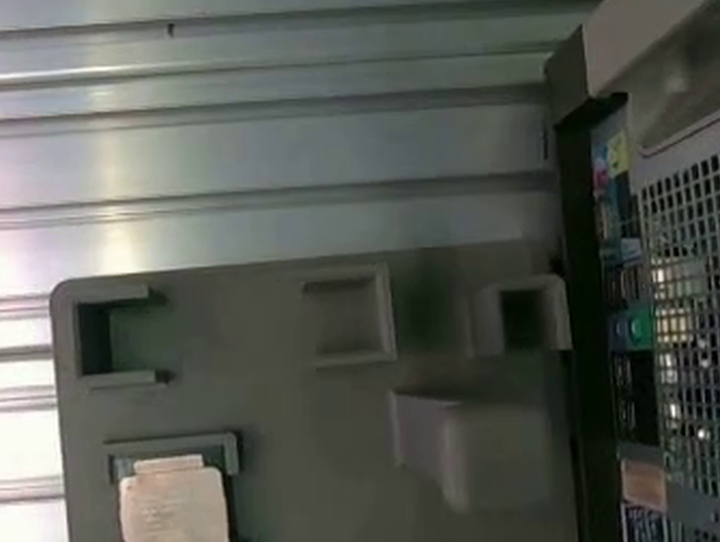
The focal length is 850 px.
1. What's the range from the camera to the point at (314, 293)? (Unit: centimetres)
~36.6 centimetres
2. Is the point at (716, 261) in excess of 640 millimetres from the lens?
No
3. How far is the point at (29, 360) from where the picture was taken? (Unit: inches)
~14.0 inches
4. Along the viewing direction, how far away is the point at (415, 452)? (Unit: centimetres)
~32.9 centimetres
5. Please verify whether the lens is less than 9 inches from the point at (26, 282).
No
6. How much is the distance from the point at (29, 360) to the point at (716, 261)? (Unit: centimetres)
~27.1 centimetres
